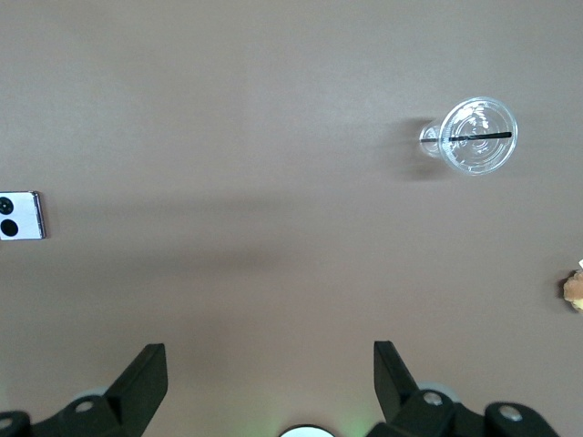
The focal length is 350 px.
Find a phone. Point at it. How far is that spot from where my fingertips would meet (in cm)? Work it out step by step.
Where the fingertips would meet: at (270, 348), depth: about 16.4 cm
Phone: at (21, 213), depth: about 61.5 cm
Forward = object depth - fingertip depth = 61.5 - 16.4 = 45.1 cm
Right of the fingertips: about -46.9 cm
Down from the fingertips: about -7.1 cm
Total distance = sqrt(forward^2 + right^2 + down^2) = sqrt(45.1^2 + (-46.9)^2 + (-7.1)^2) = 65.5 cm
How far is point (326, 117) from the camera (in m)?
0.579
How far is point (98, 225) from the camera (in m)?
0.630
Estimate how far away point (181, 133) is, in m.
0.591
